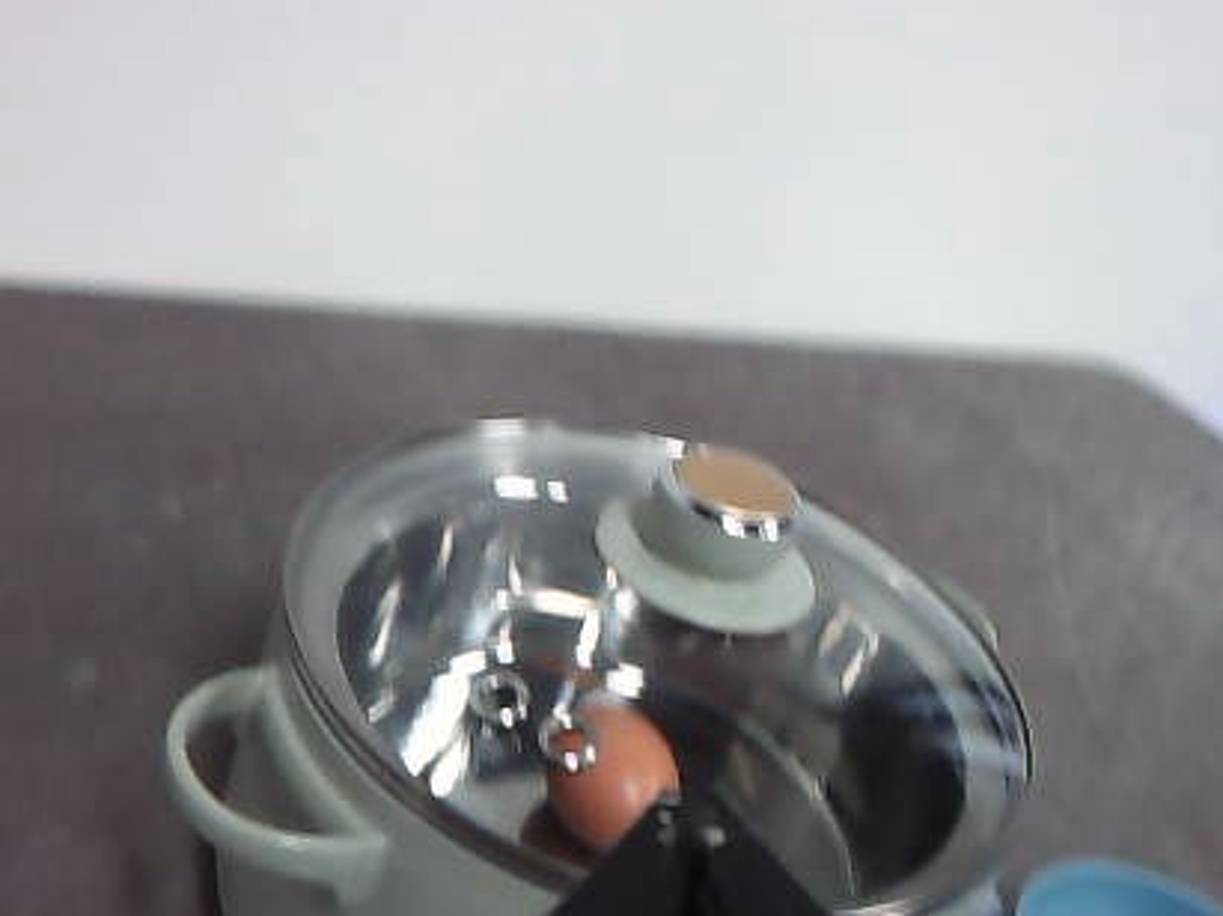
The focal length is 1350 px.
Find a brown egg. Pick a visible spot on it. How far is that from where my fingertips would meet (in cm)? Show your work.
Where the fingertips would meet: pixel (687, 836), depth ≈ 13.3 cm
Brown egg: pixel (611, 774), depth ≈ 45.1 cm
Forward = object depth - fingertip depth = 45.1 - 13.3 = 31.8 cm
Right of the fingertips ≈ -2.6 cm
Down from the fingertips ≈ 4.4 cm
Straight-line distance = √(forward² + right² + down²) = √(31.8² + (-2.6)² + 4.4²) = 32.2 cm
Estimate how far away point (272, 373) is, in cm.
75.7
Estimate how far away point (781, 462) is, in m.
0.856
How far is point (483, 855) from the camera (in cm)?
32.4
